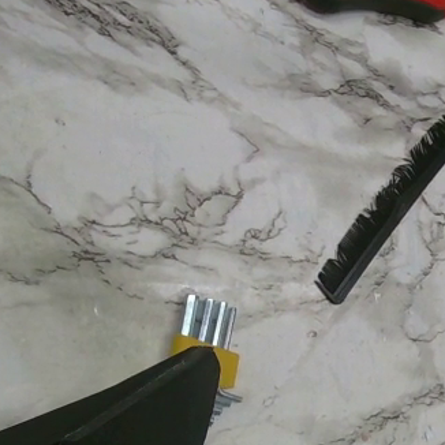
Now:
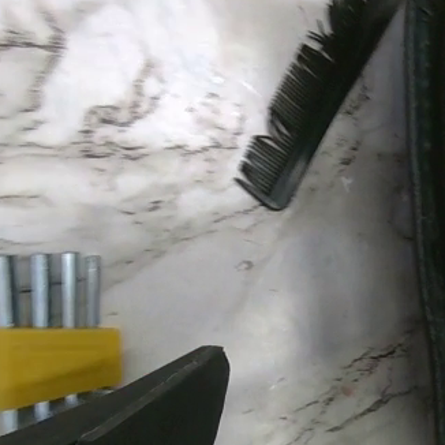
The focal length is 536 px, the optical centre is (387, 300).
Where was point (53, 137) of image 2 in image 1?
[228, 240]
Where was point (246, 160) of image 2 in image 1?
[322, 271]
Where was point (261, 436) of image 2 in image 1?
out of view
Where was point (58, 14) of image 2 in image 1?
[243, 182]
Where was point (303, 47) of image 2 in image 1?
[360, 215]
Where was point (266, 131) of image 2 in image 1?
[335, 257]
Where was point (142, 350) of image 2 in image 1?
[247, 371]
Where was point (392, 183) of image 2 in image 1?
[404, 302]
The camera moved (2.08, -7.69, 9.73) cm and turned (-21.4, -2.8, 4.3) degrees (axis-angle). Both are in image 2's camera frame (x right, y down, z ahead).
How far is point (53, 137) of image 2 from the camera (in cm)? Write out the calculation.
In image 1: (228, 240)
Lens distortion: small
Corrected for the turn = (228, 240) rotated by (21.4, 2.8, -4.3) degrees = (227, 34)
Shift in x = 227 − 53 = 174 px
Pixels from centre = 227 − 387 = -160 px
Depth = (focal length × move right − pixels from centre × move ahead) ÷ shift = (536 × 2.08 − (-160) × 9.73) ÷ 174 = (1114.88 − (-1556.8)) ÷ 174 = 2671.68 ÷ 174 = 15.4 cm
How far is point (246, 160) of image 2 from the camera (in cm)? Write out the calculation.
In image 1: (322, 271)
Lens distortion: small
Corrected for the turn = (322, 271) rotated by (21.4, 2.8, -4.3) degrees = (334, 61)
Shift in y = 61 − 160 = -99 px
Pixels from centre = 61 − 300 = -239 px
Depth = (focal length × move down − pixels from centre × move ahead) ÷ shift = (536 × (-7.69) − (-239) × 9.73) ÷ (-99) = (-4121.84 − (-2325.47)) ÷ (-99) = -1796.37 ÷ (-99) = 18.1 cm
